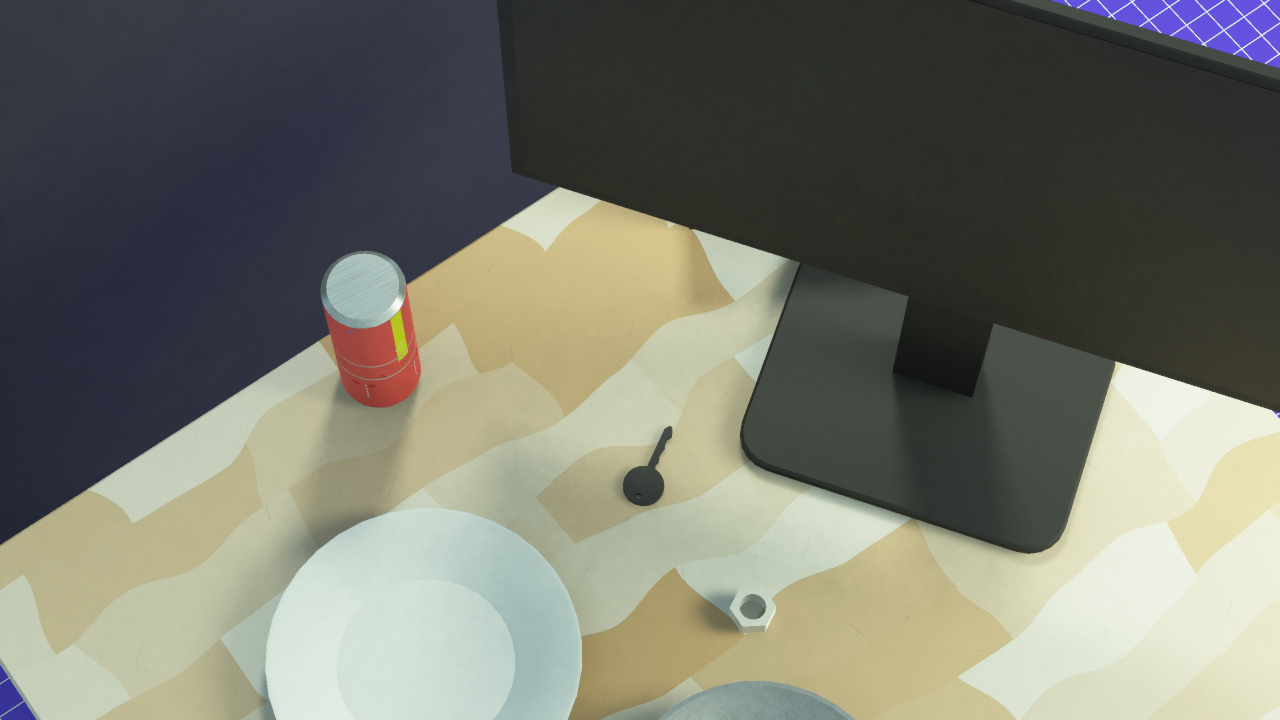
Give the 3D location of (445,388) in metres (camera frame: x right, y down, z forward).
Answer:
(-0.129, 0.019, 1.798)

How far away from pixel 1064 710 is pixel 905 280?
29.6 centimetres

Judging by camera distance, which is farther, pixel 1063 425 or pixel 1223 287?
pixel 1063 425

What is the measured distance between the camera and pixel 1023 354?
1.80 m

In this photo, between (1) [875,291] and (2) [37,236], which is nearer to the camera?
(1) [875,291]

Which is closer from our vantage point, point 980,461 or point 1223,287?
point 1223,287

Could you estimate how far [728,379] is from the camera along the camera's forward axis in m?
1.80

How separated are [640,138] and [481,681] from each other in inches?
14.38

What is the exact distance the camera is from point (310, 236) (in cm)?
238.0

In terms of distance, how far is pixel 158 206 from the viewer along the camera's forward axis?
85.57 inches

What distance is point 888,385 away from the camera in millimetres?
1788

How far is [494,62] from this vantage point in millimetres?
2340

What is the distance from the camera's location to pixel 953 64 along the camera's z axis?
140.7 cm

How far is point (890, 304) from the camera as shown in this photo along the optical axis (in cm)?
181.2

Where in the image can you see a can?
(371, 328)

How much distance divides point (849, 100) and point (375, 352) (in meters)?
0.39

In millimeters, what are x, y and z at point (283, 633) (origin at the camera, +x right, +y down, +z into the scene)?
(-224, 172, 1710)

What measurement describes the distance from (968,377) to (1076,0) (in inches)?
47.44

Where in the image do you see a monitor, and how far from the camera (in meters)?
(938, 206), 1.548 meters
